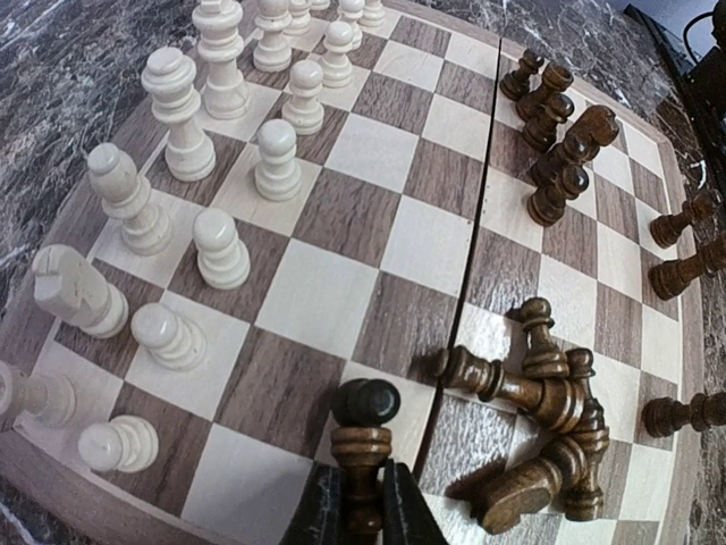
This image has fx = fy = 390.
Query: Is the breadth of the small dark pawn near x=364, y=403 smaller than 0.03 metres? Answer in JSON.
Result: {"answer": true}
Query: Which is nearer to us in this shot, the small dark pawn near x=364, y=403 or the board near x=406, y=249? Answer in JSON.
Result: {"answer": "small dark pawn"}
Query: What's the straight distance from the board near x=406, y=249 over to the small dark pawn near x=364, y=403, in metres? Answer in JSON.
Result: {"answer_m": 0.056}
